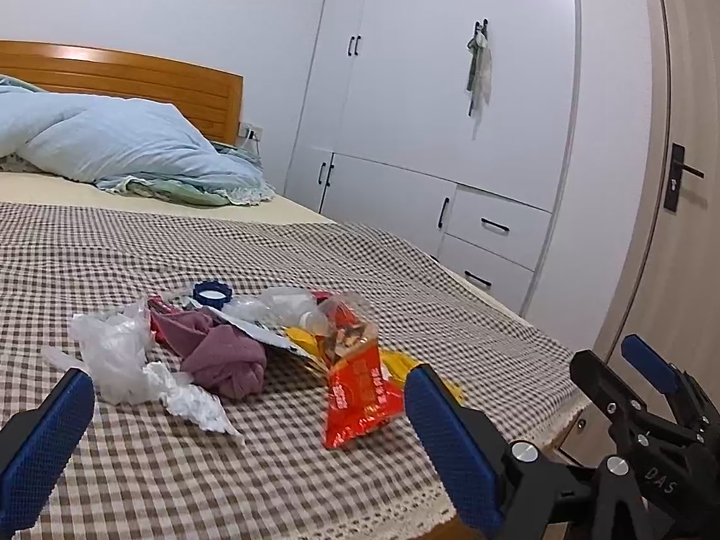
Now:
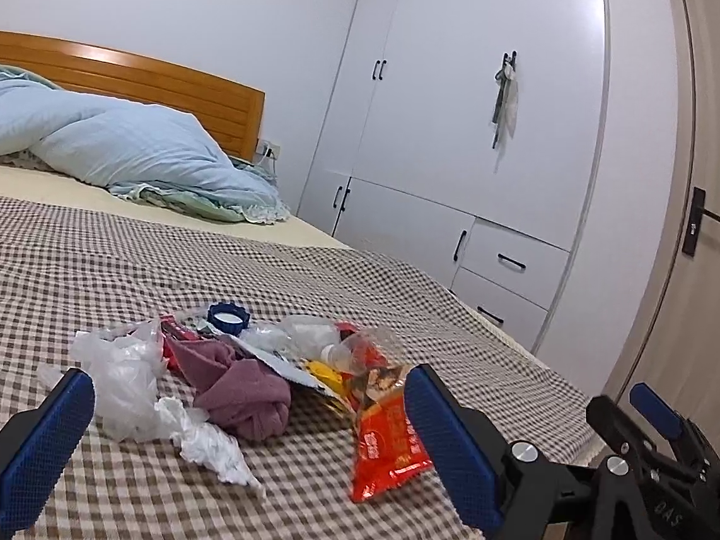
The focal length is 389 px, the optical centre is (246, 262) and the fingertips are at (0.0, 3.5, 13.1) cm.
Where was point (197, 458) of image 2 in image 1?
[181, 411]
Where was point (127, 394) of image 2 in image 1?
[118, 360]
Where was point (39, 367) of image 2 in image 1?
[43, 349]
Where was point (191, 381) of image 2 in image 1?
[177, 351]
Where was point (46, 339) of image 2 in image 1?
[47, 325]
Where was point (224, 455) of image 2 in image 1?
[205, 409]
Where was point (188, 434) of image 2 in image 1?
[172, 392]
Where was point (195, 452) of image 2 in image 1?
[179, 407]
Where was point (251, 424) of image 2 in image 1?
[231, 384]
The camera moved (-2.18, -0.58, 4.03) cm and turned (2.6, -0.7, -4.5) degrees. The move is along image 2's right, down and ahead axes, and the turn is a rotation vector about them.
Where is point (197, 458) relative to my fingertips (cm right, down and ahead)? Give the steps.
Same point in image 1: (181, 411)
Lens distortion: too large to triangulate
Depth by eye ≈ 21.6 cm
Right of the camera ≈ -3.0 cm
Down from the camera ≈ 12.0 cm
Offset = (right, down, depth) − fingertips = (-3.0, 12.0, 21.6) − (0.0, 3.5, 13.1) = (-3.0, 8.5, 8.5) cm
Between the fingers? no
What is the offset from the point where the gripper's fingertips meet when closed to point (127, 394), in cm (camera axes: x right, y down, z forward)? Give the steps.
Same point in image 1: (118, 360)
Lens distortion: too large to triangulate
Depth by eye ≈ 22.7 cm
Right of the camera ≈ -7.5 cm
Down from the camera ≈ 8.3 cm
Offset = (right, down, depth) − fingertips = (-7.5, 8.3, 22.7) − (0.0, 3.5, 13.1) = (-7.5, 4.8, 9.6) cm
Between the fingers? no
